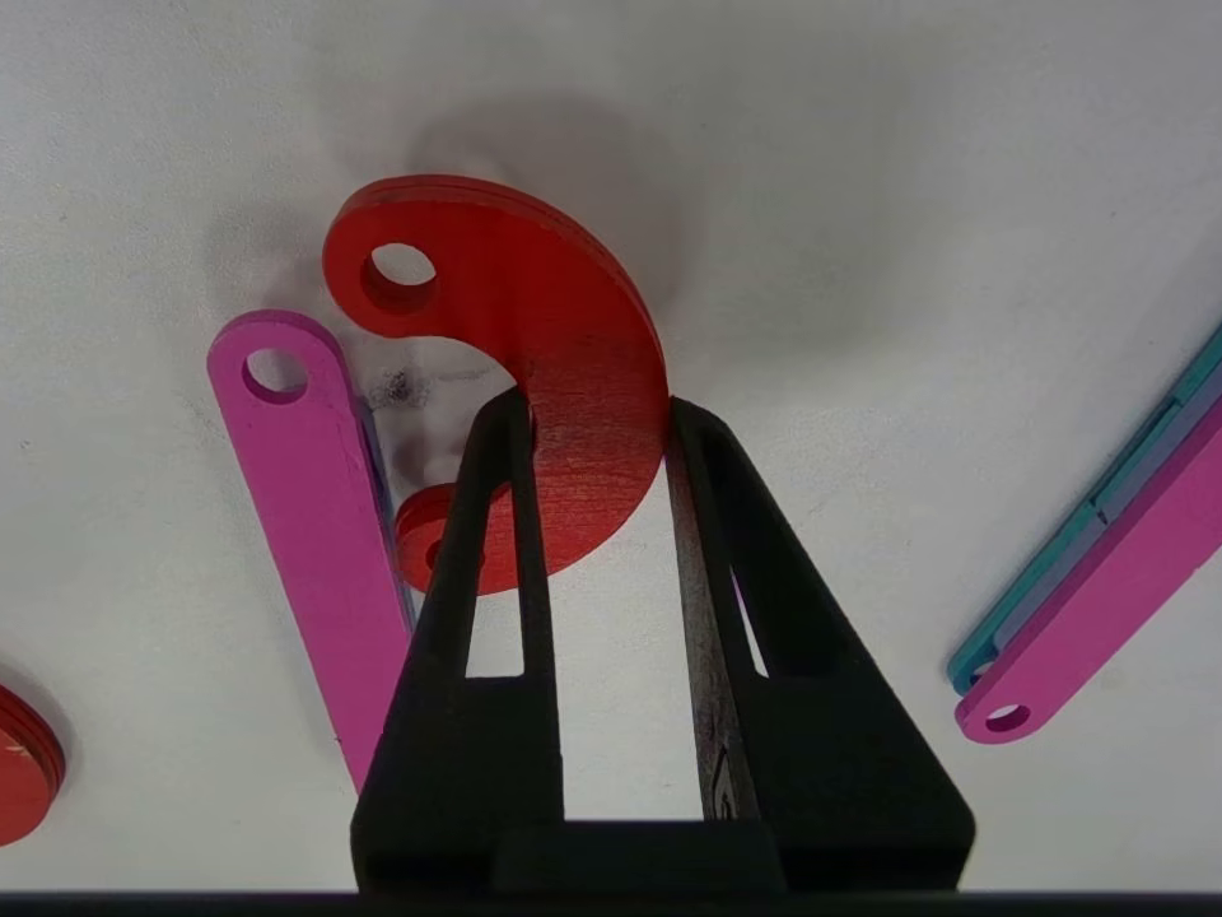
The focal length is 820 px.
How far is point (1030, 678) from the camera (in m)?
0.17
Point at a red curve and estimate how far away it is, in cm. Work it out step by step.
Pixel: (546, 371)
Opposite edges: (396, 179), (643, 494)
Size in pixels = √((643 - 396)² + (494 - 179)²) = 400 px
Actual size ≈ 5.9 cm
Distance from the camera = focal length · actual size / size in pixels = 820 · 5.9 / 400 = 12.1 cm
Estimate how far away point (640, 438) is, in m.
0.12
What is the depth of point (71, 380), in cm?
13.3
